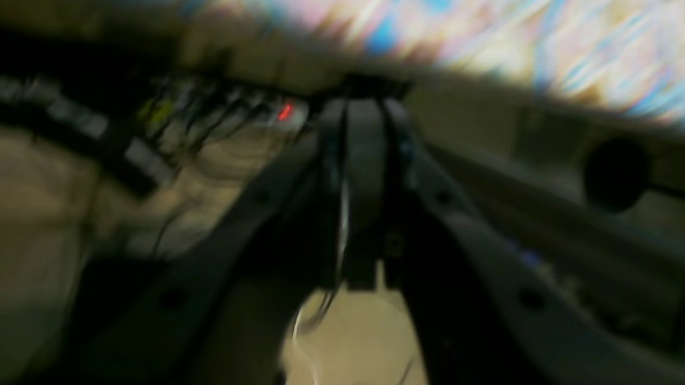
Q: The point at x=212, y=266 closer than 4 cm to the lens?
A: No
Q: Tell me how far into the scene the point at x=641, y=62 sits, measured from the camera. (Unit: centimeters) Just the number.
A: 22.1
Q: From the camera's point of view, is the point at x=214, y=272 more than 10 cm away?
A: No
Q: The point at x=641, y=62 and the point at x=175, y=309: distance, in centimeters? Just the number.
A: 25.4
Q: Which one's nearer, the point at x=175, y=309 or the point at x=359, y=119?
A: point at x=175, y=309
